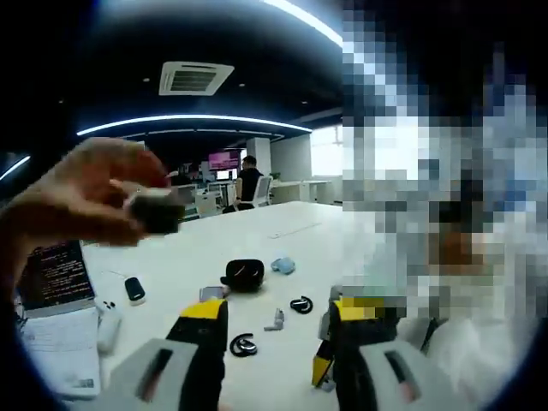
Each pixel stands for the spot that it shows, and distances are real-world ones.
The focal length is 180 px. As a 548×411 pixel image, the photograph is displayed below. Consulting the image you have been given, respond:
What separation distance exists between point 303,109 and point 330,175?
2.19 metres

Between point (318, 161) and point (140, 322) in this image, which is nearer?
point (140, 322)

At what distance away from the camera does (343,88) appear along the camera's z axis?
2.66 metres

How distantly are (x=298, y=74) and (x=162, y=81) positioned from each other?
2.04m

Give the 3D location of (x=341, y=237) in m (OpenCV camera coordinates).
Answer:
(0.240, 0.079, 0.654)

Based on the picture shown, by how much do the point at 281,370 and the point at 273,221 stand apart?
0.78m

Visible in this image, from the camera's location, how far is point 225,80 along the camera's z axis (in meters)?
2.20

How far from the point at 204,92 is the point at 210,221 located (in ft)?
7.62

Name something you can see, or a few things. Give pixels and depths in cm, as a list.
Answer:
- white table (257, 240): 69.0 cm
- black earbud case (244, 273): 39.7 cm

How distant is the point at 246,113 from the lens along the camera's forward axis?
3828 mm

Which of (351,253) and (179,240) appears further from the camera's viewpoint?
(179,240)

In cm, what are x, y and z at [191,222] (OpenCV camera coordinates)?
(-53.7, 3.4, 103.4)

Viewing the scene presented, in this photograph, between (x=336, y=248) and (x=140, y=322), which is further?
(x=336, y=248)

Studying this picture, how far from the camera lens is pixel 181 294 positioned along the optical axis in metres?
0.35

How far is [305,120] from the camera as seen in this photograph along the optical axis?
4.60 m

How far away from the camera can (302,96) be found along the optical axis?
307.7cm

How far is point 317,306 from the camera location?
31.1cm

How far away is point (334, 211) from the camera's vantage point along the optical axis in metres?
1.07
